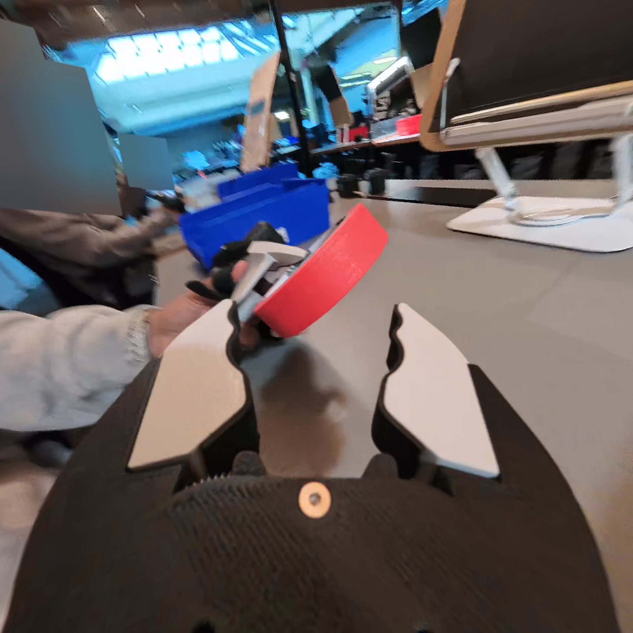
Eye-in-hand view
the blue bin at (253, 212) depth estimate:
48 cm
the grey table at (513, 308) depth estimate:
26 cm
pixel (137, 37) depth estimate:
444 cm
pixel (573, 151) depth estimate:
180 cm
pixel (537, 475) depth estimate:
6 cm
